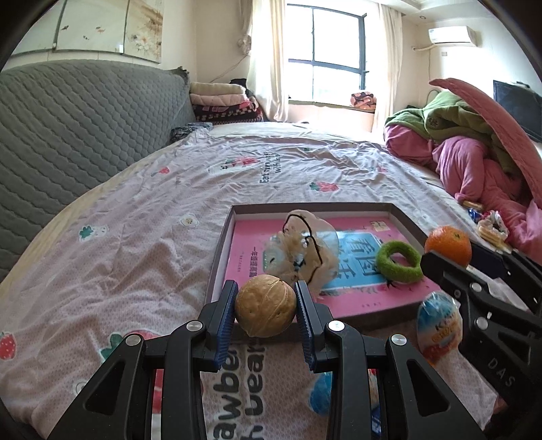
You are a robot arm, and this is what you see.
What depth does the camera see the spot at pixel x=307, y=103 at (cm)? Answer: I'd estimate 242.2cm.
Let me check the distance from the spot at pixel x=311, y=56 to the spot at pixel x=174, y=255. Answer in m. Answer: They're about 3.728m apart.
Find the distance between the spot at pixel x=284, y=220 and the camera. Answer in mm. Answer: Roughly 354mm from the viewpoint.
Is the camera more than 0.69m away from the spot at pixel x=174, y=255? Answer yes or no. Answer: No.
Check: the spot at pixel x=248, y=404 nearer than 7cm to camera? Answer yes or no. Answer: No.
